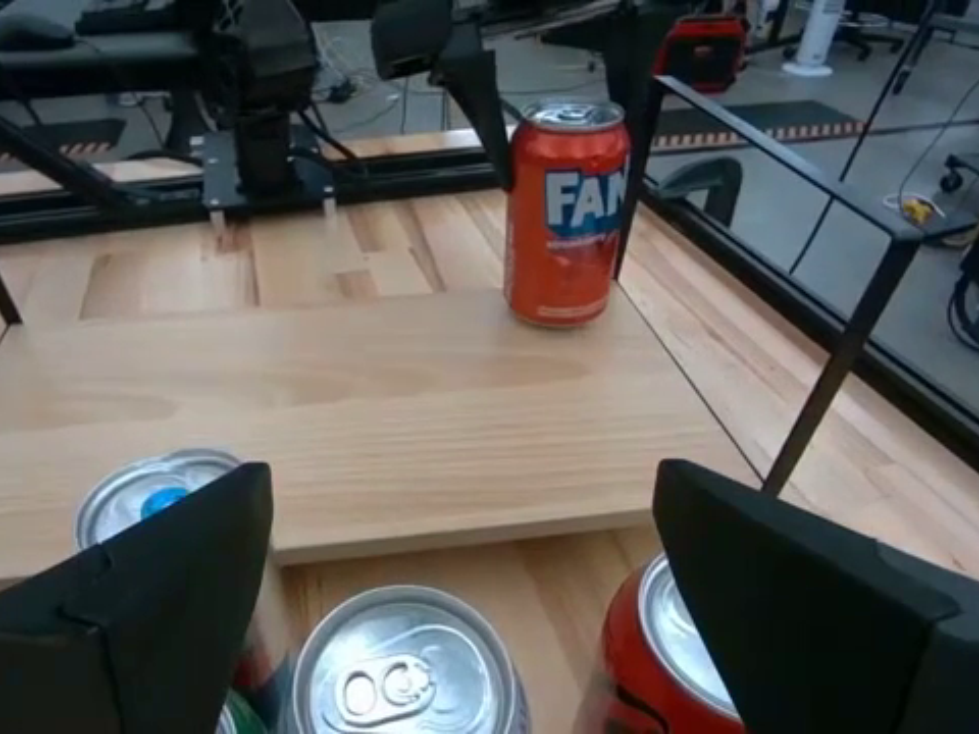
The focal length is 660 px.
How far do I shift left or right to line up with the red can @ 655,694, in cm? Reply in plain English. With respect to the gripper tips, the lateral displacement of the red can @ 655,694 is 5 centimetres right.
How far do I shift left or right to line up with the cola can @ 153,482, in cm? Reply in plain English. With respect to the gripper tips, the lateral displacement of the cola can @ 153,482 is 9 centimetres left.
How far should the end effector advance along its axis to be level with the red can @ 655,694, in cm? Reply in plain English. The forward distance from the fingertips along the gripper's axis to the red can @ 655,694 is 3 centimetres.
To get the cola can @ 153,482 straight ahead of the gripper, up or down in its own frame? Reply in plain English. In gripper coordinates, pointing straight at the cola can @ 153,482 requires the gripper to move down.
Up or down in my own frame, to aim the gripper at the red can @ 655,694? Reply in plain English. In the tool frame, the vertical direction toward the red can @ 655,694 is down.
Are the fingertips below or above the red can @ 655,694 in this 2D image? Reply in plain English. In the 2D image, the fingertips are above the red can @ 655,694.
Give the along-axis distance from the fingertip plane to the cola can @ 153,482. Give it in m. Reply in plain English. The remaining forward travel before the fingers are even with the cola can @ 153,482 is 0.07 metres.
